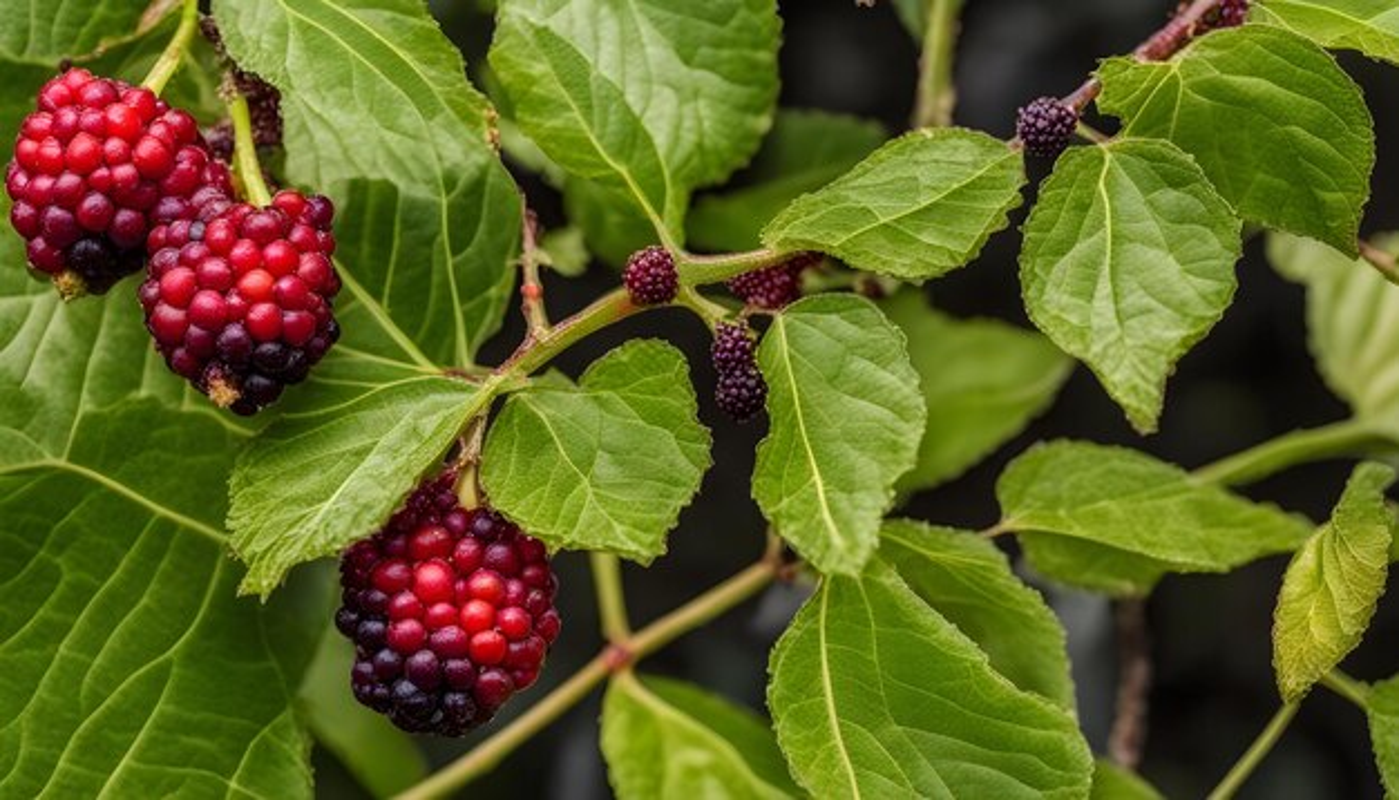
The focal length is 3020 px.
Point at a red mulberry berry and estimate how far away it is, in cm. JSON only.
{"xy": [445, 613], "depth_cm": 31.3}
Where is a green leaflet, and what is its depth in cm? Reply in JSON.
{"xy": [1131, 519], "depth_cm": 35.4}
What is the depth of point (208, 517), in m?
0.347
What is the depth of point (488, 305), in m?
0.355
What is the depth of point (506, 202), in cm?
35.0
